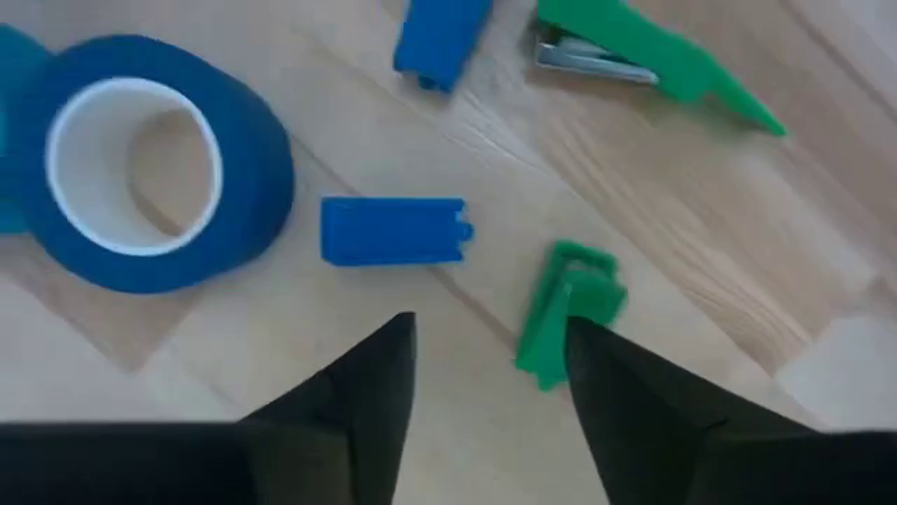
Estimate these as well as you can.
Along the tool axis, the blue clip sits beyond the tool tip by 14 mm.
To be in line with the tape roll, the fingertips should slide 101 mm to the left.
The alignment correction needed for the blue clip in the end effector's frame is 24 mm to the left and 20 mm up.
For the fingertips to be even with the tape roll, the arm must advance 39 mm.
